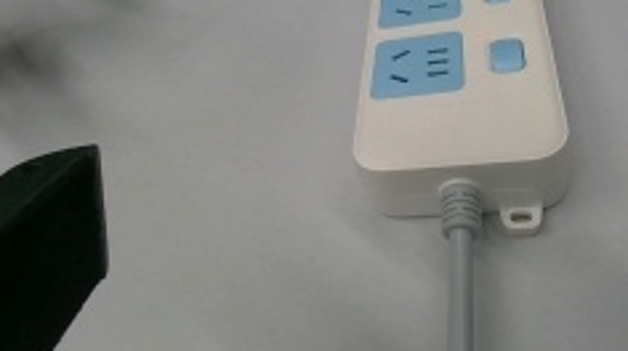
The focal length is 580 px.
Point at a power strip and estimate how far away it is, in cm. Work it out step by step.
Location: (459, 115)
Endpoints: (360, 97), (553, 61)
Span in the image = √((553 - 360)² + (97 - 61)²) = 196 px
Actual span ≈ 6.9 cm
Distance from the camera = focal length × actual span / span in the image = 580 × 6.9 / 196 = 20.4 cm
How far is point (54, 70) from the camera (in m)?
0.366
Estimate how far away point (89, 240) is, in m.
0.089
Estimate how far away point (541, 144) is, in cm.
17.9
